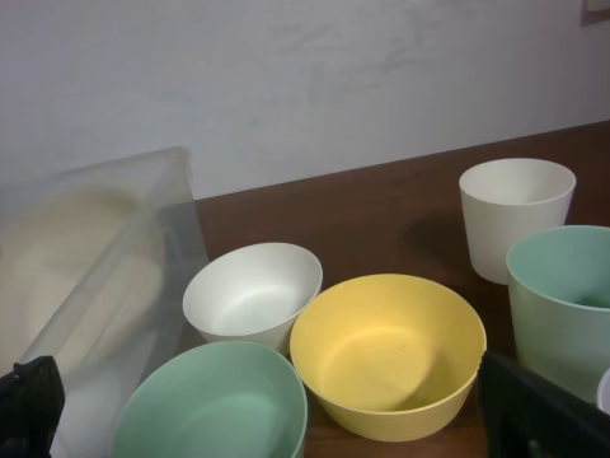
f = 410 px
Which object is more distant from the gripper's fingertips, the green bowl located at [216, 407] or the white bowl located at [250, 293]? The white bowl.
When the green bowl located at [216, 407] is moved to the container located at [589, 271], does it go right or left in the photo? Right.
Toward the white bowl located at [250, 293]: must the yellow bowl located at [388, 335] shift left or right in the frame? Left.
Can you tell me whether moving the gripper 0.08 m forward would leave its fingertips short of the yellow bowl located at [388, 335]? Yes.
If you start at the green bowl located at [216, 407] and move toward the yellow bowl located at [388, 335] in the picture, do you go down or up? Up.
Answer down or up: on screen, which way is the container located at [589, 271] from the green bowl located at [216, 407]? Up.
